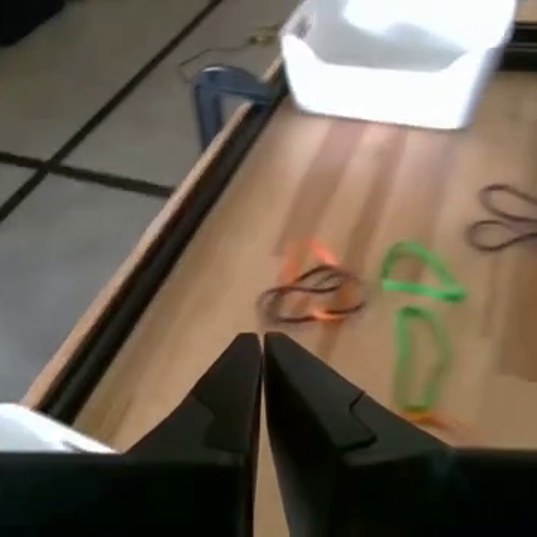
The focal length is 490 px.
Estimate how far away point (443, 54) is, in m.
0.515
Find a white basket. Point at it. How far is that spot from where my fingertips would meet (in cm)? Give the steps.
Where the fingertips would meet: at (265, 357), depth ≈ 11.0 cm
White basket: at (421, 79), depth ≈ 42.5 cm
Forward = object depth - fingertip depth = 42.5 - 11.0 = 31.5 cm
Right of the fingertips ≈ 16.7 cm
Down from the fingertips ≈ -19.0 cm
Distance = √(forward² + right² + down²) = √(31.5² + 16.7² + (-19.0)²) = 40.4 cm
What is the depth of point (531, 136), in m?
0.434
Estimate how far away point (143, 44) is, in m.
2.728
